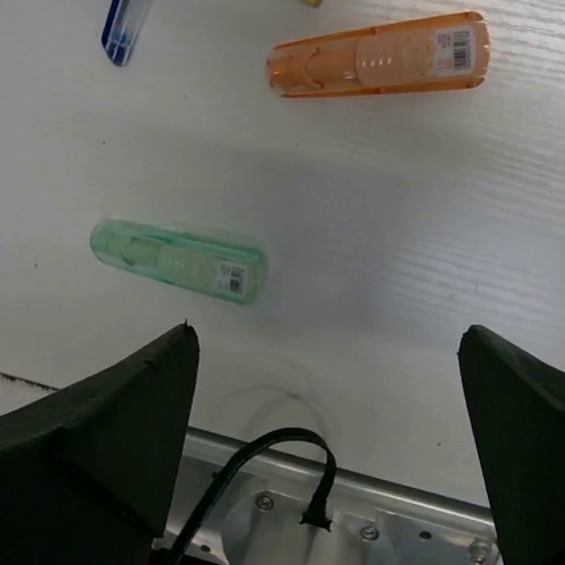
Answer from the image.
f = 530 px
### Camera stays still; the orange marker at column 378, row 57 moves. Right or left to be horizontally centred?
left

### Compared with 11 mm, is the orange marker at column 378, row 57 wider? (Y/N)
Y

